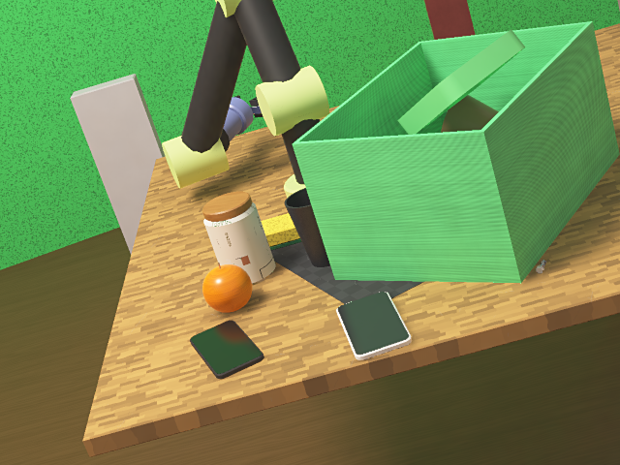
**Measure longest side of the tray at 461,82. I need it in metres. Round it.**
I'd say 0.2 m.

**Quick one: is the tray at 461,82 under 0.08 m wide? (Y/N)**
Y

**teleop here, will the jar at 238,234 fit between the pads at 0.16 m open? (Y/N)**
Y

